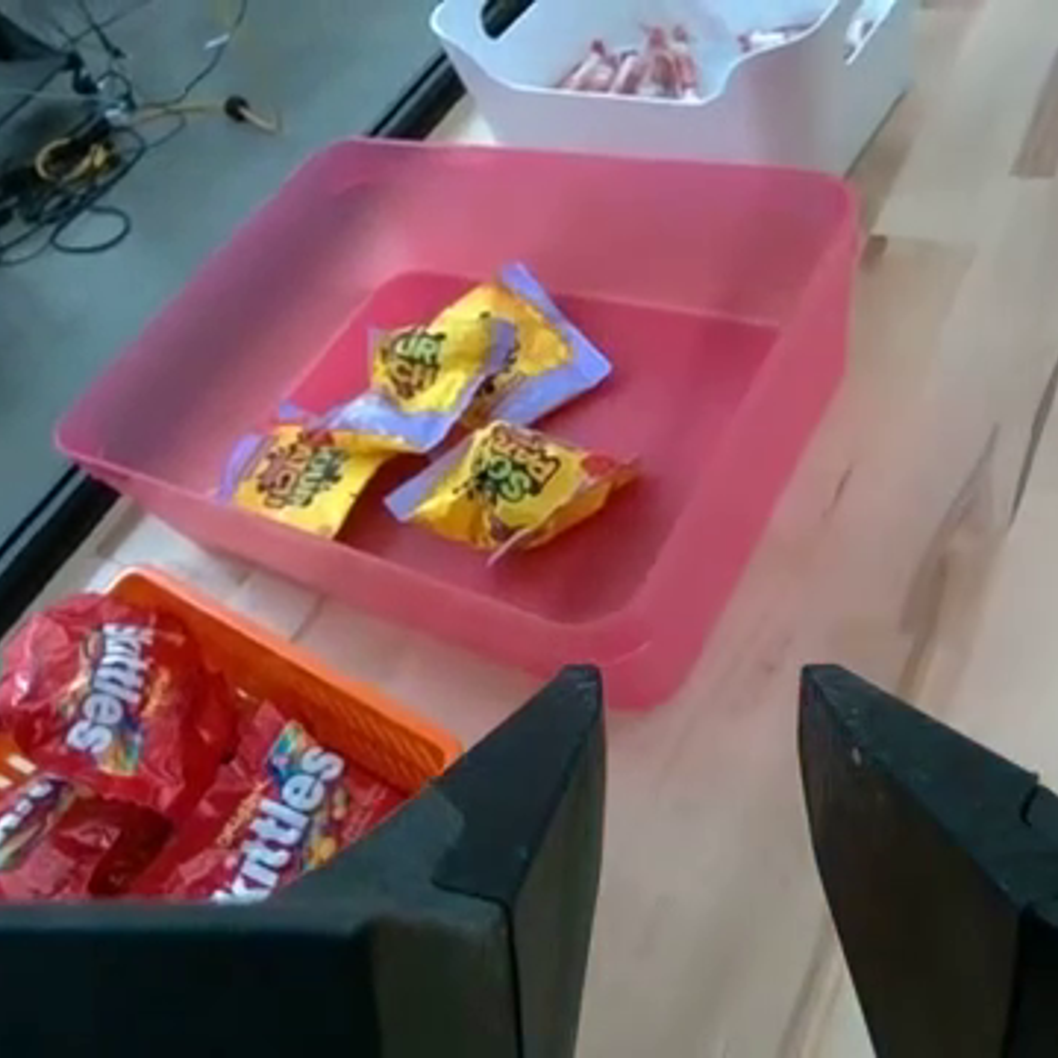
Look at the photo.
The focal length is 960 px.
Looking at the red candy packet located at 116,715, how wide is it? 72 mm.
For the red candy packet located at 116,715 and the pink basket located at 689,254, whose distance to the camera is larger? The pink basket.
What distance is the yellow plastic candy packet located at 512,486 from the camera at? 318 mm.
